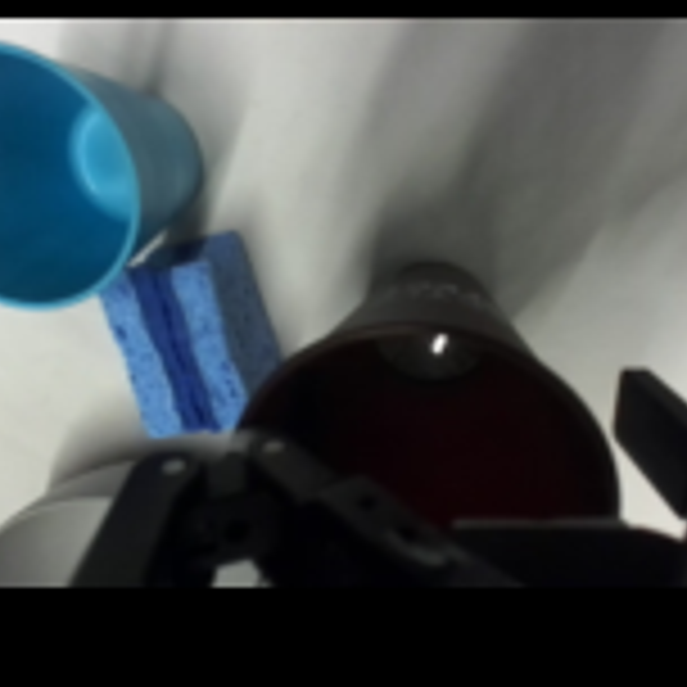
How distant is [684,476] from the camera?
0.117m

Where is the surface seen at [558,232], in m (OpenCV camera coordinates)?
(0.092, -0.048, 0.226)

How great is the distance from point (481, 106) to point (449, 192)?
36 millimetres

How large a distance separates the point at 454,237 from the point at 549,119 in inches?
2.37

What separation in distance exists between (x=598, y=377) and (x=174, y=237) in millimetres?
206

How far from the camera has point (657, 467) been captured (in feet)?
0.415

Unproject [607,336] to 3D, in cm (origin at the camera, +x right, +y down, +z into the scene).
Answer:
(12.0, -0.3, 24.2)

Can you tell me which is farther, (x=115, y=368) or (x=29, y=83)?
(x=115, y=368)

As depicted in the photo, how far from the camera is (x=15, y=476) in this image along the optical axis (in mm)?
317

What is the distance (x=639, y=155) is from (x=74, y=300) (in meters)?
0.217

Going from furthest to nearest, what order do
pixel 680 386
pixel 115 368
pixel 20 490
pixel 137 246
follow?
1. pixel 20 490
2. pixel 115 368
3. pixel 680 386
4. pixel 137 246

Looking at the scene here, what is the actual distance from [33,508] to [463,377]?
191mm

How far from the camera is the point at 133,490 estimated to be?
0.099 meters

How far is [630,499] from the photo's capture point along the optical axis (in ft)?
0.900

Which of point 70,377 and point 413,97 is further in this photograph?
point 70,377

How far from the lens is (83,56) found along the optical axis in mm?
225

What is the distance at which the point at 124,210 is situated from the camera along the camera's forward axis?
244 mm

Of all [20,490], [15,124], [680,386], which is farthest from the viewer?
[20,490]

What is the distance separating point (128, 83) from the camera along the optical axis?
227mm

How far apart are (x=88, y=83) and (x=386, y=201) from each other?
0.386 feet

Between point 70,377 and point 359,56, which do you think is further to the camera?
point 70,377

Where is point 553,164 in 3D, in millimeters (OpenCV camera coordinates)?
(87, -74, 216)

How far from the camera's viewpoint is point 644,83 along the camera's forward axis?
0.656 ft
